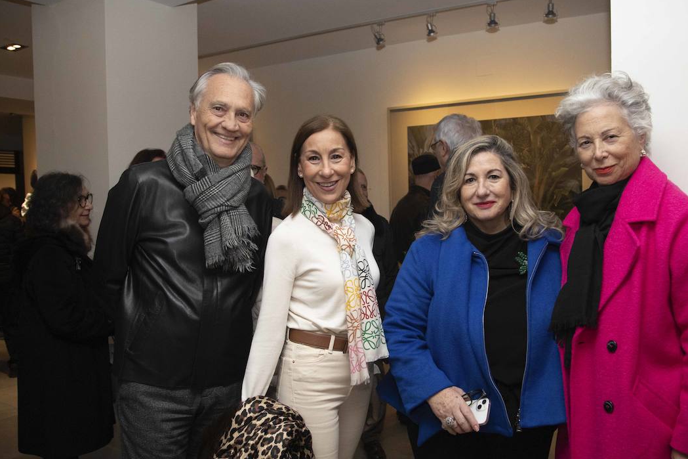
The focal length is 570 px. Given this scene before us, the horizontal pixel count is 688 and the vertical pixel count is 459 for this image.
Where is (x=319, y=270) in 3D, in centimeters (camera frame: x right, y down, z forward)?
(-8, 14, 193)

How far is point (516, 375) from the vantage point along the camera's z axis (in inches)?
68.4

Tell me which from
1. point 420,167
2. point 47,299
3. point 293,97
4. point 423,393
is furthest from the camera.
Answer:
point 293,97

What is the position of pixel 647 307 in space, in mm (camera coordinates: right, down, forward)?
(836, 215, 1496)

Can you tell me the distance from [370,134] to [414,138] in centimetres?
56

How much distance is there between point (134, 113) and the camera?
13.3ft

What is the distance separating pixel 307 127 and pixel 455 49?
4.42m

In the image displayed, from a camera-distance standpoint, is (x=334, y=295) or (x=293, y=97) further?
(x=293, y=97)

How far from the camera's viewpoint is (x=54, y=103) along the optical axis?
4287 millimetres

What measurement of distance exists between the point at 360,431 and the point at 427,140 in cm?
450

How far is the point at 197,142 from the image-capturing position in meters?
1.99

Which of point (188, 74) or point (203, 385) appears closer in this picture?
point (203, 385)

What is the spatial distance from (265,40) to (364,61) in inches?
45.1

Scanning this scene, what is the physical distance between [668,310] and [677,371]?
6.8 inches

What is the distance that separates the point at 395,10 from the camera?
17.1ft

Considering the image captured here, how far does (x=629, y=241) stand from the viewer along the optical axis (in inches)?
60.4

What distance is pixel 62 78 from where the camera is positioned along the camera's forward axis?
4206mm

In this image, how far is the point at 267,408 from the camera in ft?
4.95

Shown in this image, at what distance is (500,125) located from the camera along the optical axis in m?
5.73

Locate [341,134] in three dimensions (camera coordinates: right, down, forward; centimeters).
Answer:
(-1, -34, 204)

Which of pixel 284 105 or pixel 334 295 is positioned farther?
pixel 284 105

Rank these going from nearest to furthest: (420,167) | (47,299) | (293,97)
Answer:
(47,299) < (420,167) < (293,97)

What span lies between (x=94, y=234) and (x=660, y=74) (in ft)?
14.3
